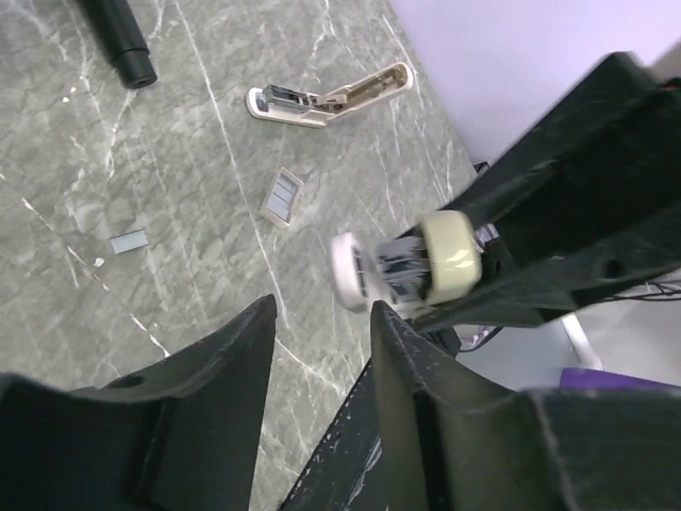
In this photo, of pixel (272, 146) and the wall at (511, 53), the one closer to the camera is pixel (272, 146).
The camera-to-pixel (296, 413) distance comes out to 39 centimetres.
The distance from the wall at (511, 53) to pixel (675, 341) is 66 centimetres.
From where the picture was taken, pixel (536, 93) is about 67 centimetres away.
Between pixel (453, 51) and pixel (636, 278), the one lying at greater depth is pixel (453, 51).
